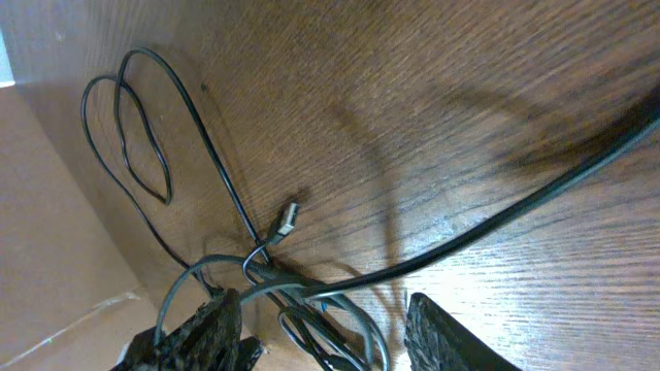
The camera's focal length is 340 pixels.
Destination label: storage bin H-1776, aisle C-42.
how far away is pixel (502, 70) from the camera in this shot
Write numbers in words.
three inches

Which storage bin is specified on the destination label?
The label specifies storage bin H-1776.

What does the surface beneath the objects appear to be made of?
The surface appears to be made of wood or a wood-effect material.

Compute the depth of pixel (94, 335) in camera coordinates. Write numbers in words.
twenty-two inches

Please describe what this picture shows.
The picture shows a tangle of dark cables, one with a visible metal-tipped connector, lying on a brown wood-grained surface, with two black ridged gripper fingers at the bottom edge.

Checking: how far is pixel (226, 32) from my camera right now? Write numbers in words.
six inches

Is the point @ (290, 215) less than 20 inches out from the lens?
yes

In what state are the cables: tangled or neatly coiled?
The cables are tangled.

